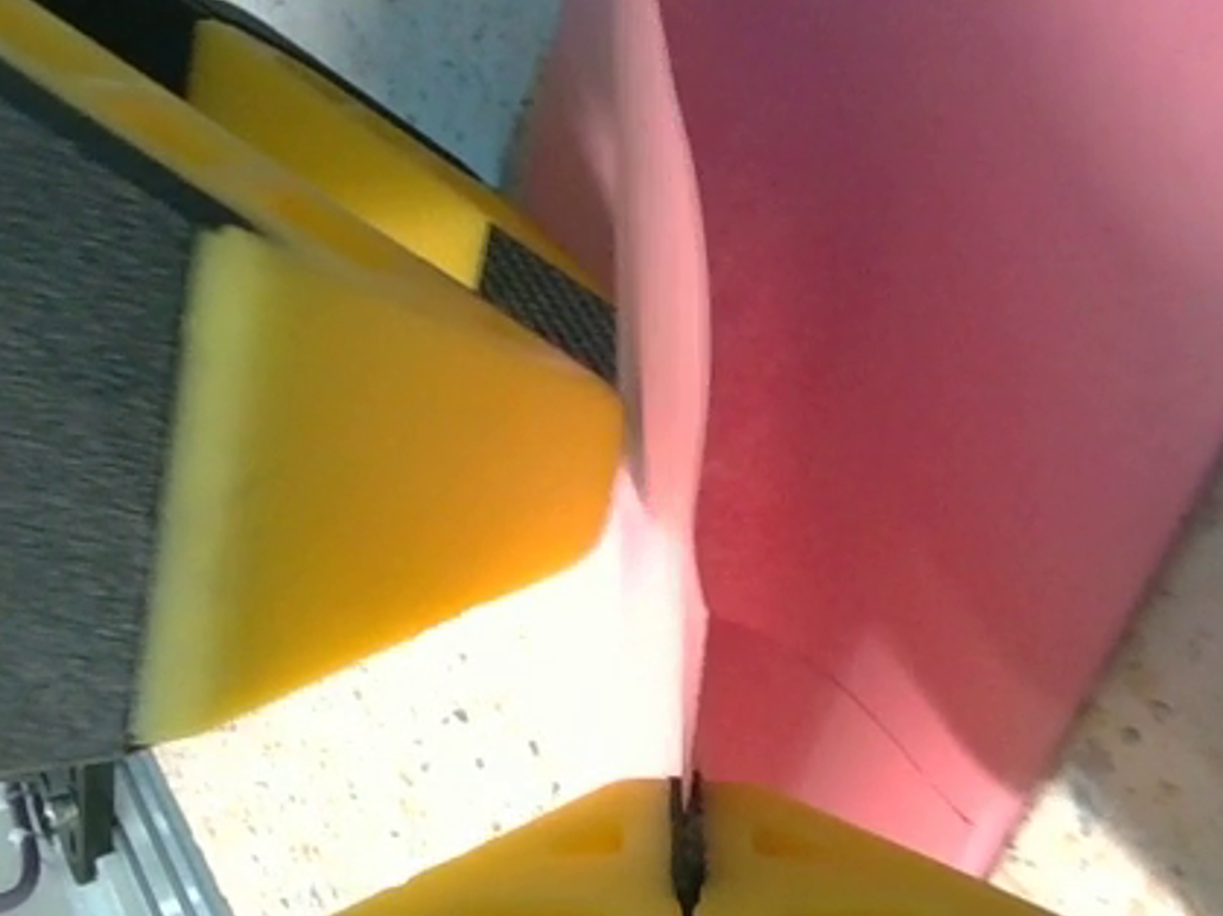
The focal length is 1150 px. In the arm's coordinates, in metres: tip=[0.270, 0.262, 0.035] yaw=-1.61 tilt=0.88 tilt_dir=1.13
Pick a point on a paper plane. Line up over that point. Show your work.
Paper plane: pixel (1023, 147)
Going straight down, the gripper lands at: (905, 744)
Offset right in the image: about 0.011 m
Offset up in the image: about 0.055 m
Image right, in the arm's axes = (cos(yaw), sin(yaw)) = (cos(-1.61), sin(-1.61)) = (-0.039, -0.999)
Image up, in the arm's axes = (-sin(yaw), cos(yaw)) = (0.999, -0.039)
Move = offset right * image right + offset up * image up = 0.011 * (-0.039, -0.999) + 0.055 * (0.999, -0.039) = (0.055, -0.013) m
Goal = tip + move = (0.270, 0.262) + (0.055, -0.013) = (0.325, 0.249) m
Distance to move = sqrt(0.055^2 + (-0.013)^2) = 0.057 m
Lined up before moving (within 0.02 m)? 0.057 >= 0.02, so no
